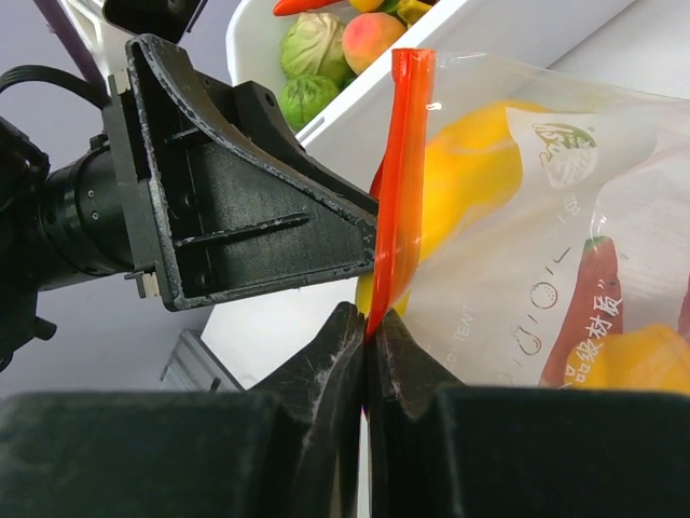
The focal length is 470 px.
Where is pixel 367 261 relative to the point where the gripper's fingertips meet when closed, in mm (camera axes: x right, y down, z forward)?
(1, -17, 14)

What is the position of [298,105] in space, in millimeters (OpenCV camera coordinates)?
(-53, -176, 537)

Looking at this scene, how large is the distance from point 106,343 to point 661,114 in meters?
0.738

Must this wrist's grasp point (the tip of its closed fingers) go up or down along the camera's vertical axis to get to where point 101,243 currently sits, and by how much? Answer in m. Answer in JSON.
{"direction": "up", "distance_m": 0.024}

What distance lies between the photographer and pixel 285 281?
17.1 cm

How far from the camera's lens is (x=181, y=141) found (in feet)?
0.574

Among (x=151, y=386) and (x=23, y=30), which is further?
(x=151, y=386)

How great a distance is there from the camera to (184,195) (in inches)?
6.97

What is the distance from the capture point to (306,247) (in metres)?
0.171

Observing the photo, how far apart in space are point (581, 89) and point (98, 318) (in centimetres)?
67.6

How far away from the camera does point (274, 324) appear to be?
23.70 inches

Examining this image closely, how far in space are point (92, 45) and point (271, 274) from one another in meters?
0.116

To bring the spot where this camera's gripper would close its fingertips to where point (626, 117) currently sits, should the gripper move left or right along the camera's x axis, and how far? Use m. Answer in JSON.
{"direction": "right", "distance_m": 0.212}

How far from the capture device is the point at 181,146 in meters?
0.177

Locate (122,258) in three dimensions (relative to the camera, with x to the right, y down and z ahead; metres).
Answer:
(-0.098, 0.000, 0.211)

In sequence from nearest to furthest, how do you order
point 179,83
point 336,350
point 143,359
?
point 336,350, point 179,83, point 143,359

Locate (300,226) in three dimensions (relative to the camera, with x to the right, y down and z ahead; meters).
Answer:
(-0.016, -0.012, 0.171)

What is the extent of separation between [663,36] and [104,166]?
1.338 ft

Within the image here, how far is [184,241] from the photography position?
0.567ft

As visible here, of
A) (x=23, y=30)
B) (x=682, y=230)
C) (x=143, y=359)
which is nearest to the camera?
(x=682, y=230)

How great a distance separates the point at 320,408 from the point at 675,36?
1.398 ft

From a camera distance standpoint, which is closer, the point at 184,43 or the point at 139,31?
the point at 139,31

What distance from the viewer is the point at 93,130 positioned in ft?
1.986

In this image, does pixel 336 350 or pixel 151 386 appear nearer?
pixel 336 350

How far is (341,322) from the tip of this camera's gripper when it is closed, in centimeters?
2.6

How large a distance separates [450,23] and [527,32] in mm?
85

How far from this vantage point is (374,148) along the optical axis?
1.431 feet
